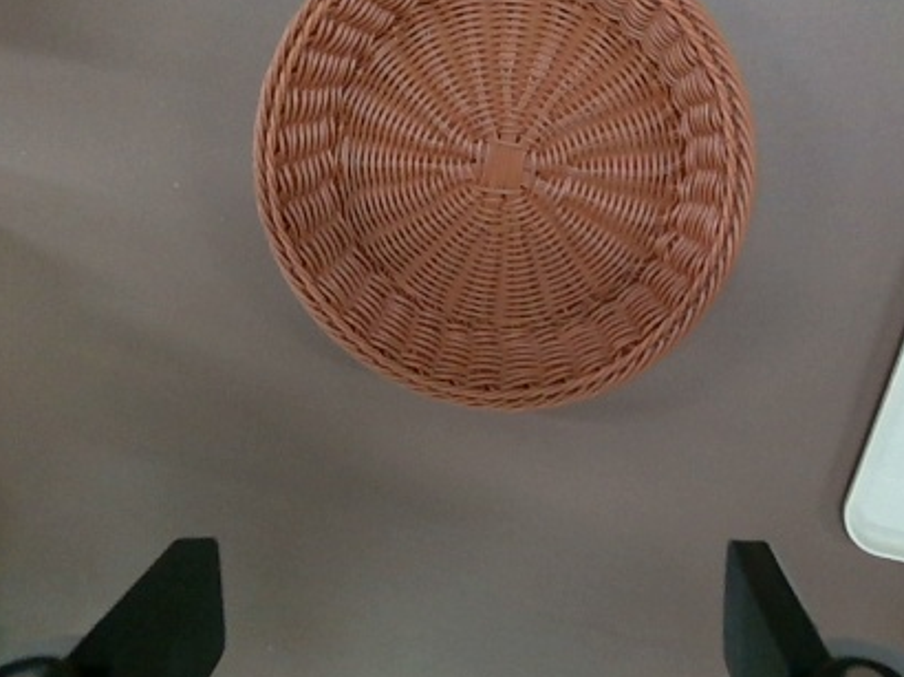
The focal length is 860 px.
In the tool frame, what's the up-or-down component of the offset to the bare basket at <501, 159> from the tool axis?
In the gripper's frame, the bare basket at <501, 159>'s up/down displacement from the approach line is 6.3 cm up.

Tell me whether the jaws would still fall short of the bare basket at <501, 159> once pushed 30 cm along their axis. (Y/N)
Y

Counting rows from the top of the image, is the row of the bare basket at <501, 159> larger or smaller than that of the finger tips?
The row number is smaller for the bare basket at <501, 159>.

